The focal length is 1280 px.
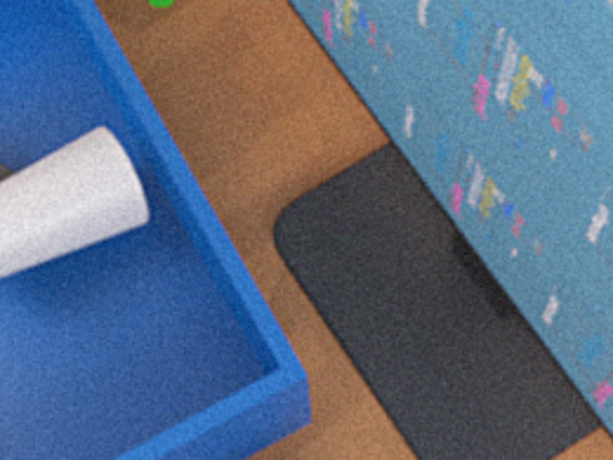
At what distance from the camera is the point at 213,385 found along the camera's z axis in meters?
0.783

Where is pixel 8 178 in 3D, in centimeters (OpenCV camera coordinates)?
(-18.5, -3.2, 79.2)

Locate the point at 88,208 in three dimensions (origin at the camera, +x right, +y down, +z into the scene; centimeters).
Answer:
(-12.9, -1.3, 75.3)

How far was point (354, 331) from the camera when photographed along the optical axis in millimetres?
786

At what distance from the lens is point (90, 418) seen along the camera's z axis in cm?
77.8

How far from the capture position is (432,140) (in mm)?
676

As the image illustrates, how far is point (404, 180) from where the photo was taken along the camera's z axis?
2.686 feet

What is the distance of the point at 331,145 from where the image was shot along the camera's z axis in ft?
2.753

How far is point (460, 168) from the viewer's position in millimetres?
660

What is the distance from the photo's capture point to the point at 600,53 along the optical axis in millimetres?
451

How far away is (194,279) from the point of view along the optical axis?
807 mm
